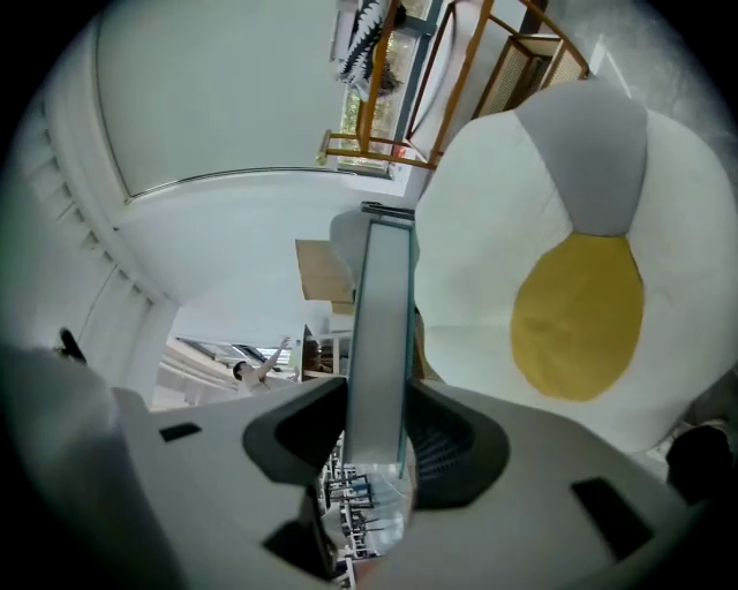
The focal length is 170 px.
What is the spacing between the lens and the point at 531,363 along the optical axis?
1.153ft

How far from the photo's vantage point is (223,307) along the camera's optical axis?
1.502 meters

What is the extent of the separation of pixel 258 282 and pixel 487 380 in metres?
1.614

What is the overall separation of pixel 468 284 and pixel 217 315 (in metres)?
2.423

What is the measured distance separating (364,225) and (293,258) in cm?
59.2

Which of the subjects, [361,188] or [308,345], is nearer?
[361,188]

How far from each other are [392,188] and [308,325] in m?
1.711

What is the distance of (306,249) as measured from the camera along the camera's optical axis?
1.079 meters

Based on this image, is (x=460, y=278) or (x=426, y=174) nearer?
(x=460, y=278)

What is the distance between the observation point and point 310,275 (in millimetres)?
1263

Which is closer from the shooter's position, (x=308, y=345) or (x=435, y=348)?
(x=435, y=348)

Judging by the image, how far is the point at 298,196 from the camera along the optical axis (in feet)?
2.617

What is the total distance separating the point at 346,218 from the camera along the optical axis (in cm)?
87.2

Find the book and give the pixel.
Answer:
[383, 299]

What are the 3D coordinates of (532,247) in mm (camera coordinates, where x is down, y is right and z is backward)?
(-133, 434, -371)

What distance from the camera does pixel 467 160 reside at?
0.326m

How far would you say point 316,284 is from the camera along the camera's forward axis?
1.340 m

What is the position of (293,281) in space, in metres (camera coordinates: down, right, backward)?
(-0.110, -0.670, -1.337)
